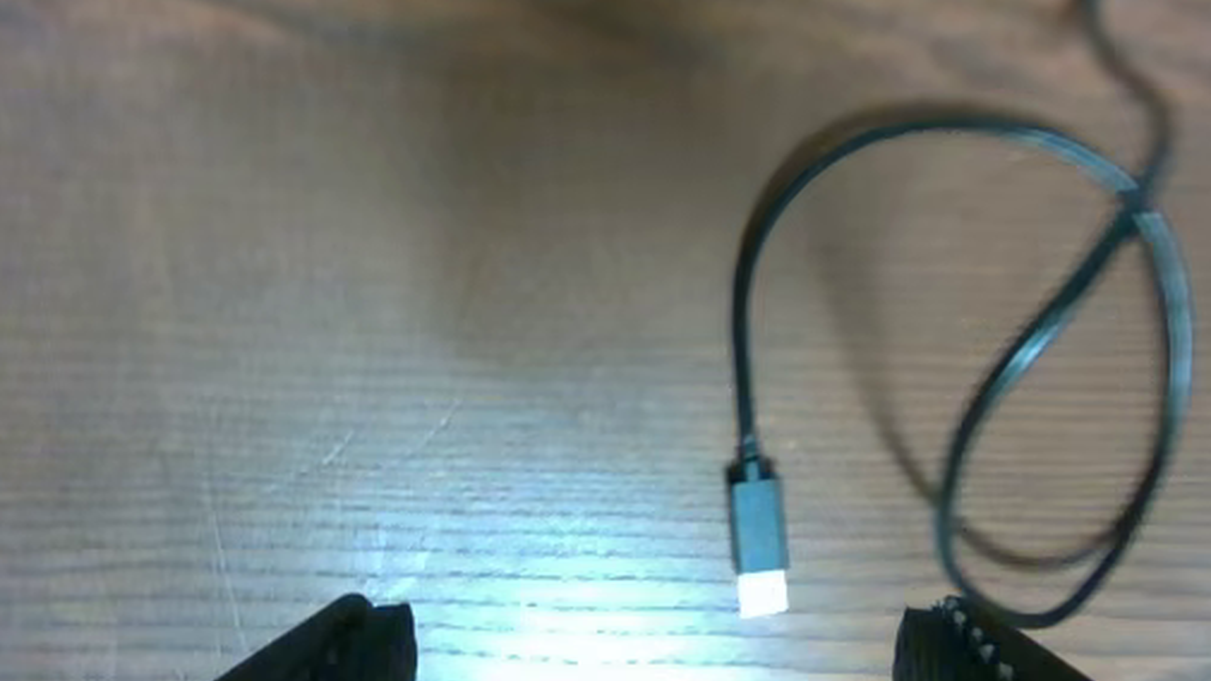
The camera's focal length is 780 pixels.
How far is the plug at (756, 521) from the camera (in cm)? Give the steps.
Physical size ≈ 4.8 cm
Opposite edges: (750, 456), (766, 614)
Apparent size = √((766 - 750)² + (614 - 456)²) = 159 px
Depth = focal length · physical size / apparent size = 780 · 4.8 / 159 = 23.5 cm
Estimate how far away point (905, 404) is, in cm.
22.8
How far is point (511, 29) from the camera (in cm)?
20.0
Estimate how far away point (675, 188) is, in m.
0.211
